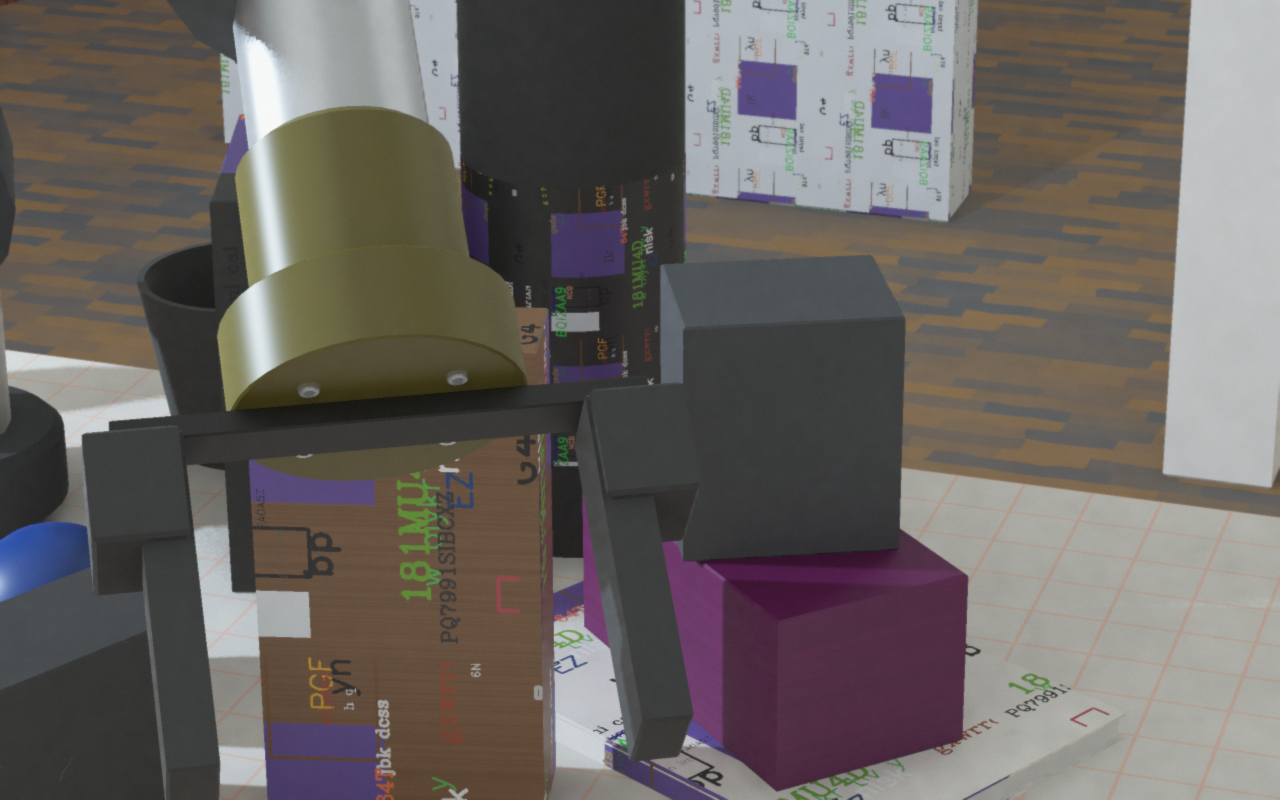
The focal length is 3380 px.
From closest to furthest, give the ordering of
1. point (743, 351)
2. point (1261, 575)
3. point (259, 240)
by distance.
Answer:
point (259, 240) < point (743, 351) < point (1261, 575)

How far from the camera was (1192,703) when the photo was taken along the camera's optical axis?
4.015 feet

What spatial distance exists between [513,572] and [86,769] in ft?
0.500

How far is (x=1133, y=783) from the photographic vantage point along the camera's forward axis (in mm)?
1170

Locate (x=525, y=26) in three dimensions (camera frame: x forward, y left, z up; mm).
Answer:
(1256, 43, 139)

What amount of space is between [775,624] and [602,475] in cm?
36.2

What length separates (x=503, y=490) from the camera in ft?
3.609

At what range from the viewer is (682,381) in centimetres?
113.6

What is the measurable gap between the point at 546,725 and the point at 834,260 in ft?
0.631

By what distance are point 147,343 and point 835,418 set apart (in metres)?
2.372

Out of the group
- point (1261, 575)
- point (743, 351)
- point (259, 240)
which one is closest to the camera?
point (259, 240)

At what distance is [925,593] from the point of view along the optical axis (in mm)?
1145

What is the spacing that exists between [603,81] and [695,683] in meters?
0.235

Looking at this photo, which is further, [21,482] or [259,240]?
[21,482]

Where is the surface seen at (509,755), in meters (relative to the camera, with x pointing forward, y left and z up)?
(1.138, 0.044, -0.120)

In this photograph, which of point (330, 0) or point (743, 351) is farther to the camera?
point (743, 351)

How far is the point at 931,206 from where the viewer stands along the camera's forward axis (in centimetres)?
376.2

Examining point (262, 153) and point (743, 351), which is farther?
point (743, 351)

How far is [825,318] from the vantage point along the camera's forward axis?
1.134m

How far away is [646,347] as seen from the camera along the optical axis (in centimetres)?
131.4

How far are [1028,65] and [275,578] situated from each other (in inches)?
129.27

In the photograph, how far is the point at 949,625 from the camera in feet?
3.790

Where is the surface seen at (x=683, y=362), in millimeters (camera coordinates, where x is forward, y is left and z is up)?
(1131, -15, 13)
